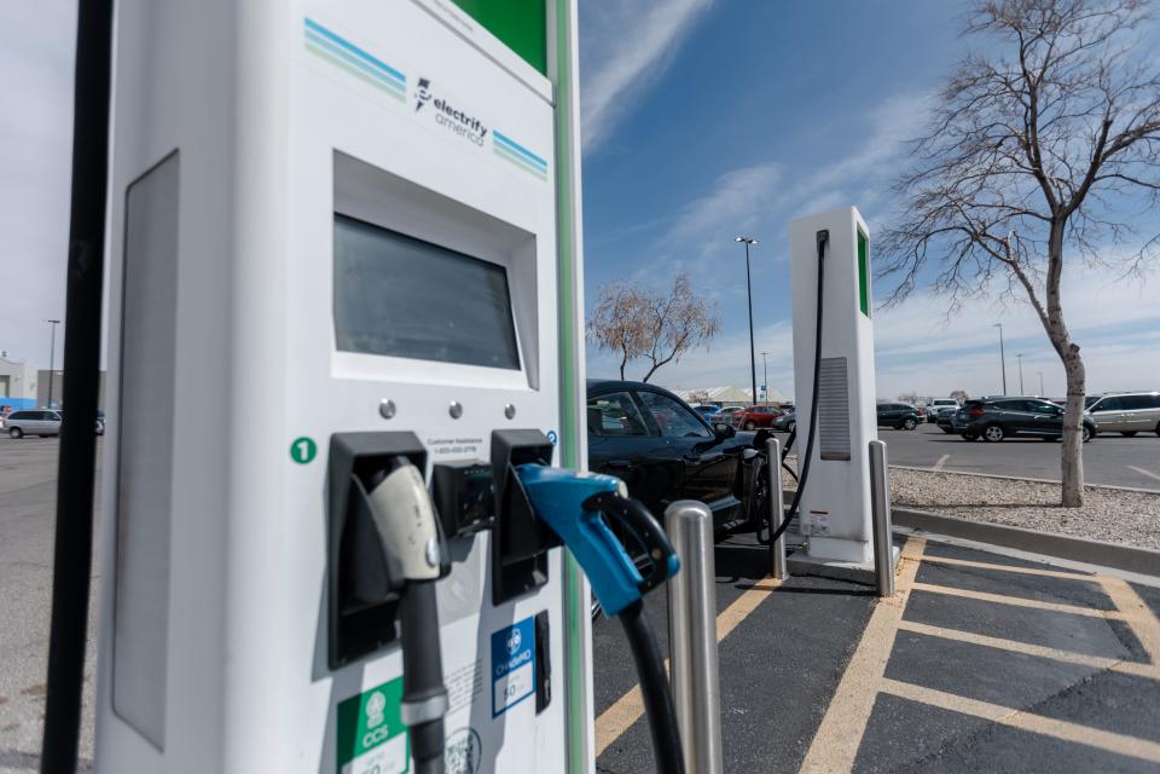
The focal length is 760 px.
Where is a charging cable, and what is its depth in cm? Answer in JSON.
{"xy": [813, 398], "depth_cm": 490.4}
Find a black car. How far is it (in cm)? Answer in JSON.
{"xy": [666, 449], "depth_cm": 488.0}
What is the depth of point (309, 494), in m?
1.55
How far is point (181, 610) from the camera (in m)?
1.54
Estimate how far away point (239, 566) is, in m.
1.49
